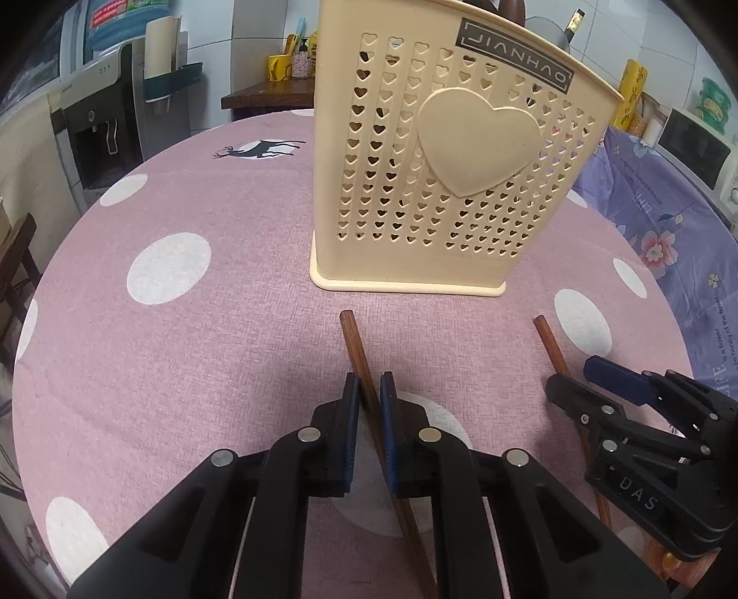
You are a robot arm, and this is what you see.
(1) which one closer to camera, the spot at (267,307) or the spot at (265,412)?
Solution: The spot at (265,412).
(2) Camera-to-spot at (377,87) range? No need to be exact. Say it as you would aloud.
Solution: Seventy-six millimetres.
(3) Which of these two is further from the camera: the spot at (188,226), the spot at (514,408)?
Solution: The spot at (188,226).
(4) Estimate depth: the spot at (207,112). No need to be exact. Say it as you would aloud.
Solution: Six hundred one millimetres.
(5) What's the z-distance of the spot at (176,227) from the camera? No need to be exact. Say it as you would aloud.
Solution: One hundred eighty-two millimetres.
